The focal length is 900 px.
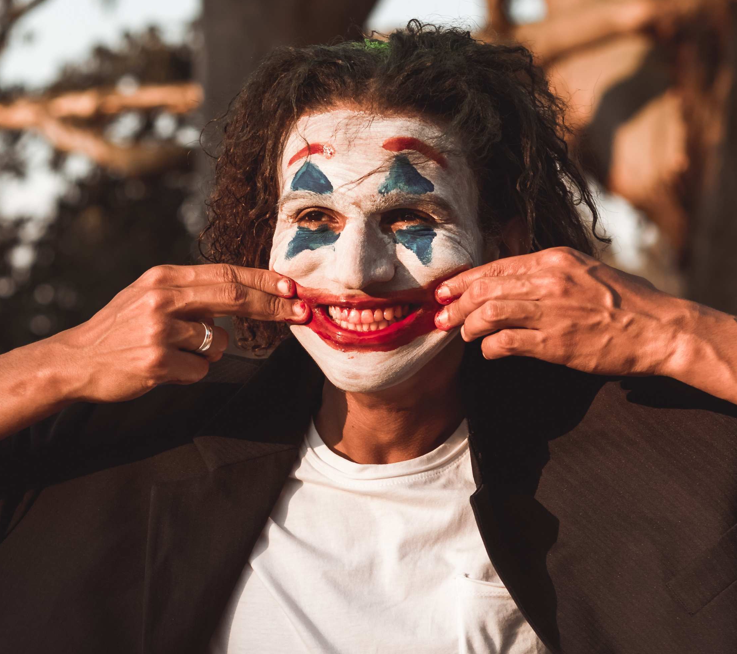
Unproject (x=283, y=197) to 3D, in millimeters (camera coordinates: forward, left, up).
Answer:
(2477, 233, 357)

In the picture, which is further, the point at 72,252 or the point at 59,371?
the point at 72,252

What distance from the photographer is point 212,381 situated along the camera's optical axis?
8.76 ft

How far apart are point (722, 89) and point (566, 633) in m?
5.84

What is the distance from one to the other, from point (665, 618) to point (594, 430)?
50 cm

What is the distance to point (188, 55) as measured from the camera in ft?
35.5

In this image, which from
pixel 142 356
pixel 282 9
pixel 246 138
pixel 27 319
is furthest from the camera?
pixel 27 319

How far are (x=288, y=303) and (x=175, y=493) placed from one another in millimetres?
575

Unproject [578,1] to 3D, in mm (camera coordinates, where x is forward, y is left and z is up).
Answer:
(8000, -1882, 2907)

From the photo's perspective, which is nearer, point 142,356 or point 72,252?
point 142,356

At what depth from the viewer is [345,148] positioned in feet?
7.83

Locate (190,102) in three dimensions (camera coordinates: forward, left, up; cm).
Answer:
(850, 169, 212)

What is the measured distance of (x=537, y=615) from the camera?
2.21m

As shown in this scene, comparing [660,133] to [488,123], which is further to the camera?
[660,133]

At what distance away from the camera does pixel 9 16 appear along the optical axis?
366 inches

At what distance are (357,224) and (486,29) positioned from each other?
2513mm

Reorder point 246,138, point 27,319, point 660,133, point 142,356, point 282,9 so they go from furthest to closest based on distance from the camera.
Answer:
point 27,319
point 660,133
point 282,9
point 246,138
point 142,356

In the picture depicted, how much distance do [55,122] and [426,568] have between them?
8.40m

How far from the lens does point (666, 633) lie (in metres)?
2.18

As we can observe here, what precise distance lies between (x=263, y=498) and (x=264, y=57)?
141 centimetres

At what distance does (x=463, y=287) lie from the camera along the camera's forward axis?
2265 millimetres

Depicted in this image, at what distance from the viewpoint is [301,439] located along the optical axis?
2518 millimetres

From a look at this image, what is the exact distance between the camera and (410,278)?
7.70 ft
